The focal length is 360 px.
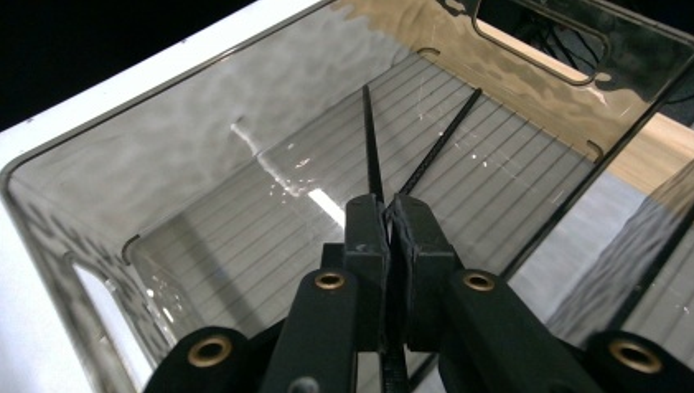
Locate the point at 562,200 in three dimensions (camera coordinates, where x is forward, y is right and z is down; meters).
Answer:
(0.203, 0.123, 0.002)

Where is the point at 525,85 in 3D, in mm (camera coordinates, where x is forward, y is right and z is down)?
(237, 118, -74)

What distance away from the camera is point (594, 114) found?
8.33 inches

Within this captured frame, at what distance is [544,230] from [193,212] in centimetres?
20.0

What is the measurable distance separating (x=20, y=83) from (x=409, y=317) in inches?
14.10

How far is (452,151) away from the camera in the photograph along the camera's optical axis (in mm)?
226

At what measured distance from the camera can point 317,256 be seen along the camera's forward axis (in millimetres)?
194

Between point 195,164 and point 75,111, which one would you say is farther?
point 75,111

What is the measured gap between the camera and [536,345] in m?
0.05

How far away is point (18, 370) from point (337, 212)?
0.17 meters

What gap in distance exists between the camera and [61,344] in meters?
0.18

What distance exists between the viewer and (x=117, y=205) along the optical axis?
0.18 meters

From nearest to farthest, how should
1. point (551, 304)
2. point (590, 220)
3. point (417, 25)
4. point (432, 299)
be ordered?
1. point (432, 299)
2. point (551, 304)
3. point (590, 220)
4. point (417, 25)

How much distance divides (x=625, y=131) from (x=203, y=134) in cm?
23.6

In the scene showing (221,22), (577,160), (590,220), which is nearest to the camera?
(590,220)

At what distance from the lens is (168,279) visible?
0.19 metres

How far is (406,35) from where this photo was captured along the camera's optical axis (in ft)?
0.85

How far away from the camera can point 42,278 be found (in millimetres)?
113

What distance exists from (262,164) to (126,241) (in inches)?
3.46

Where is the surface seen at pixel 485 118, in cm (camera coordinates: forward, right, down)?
(23.8, 9.2, -5.2)

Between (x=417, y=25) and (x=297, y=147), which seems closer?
(x=297, y=147)

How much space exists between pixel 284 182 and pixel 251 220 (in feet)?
0.10
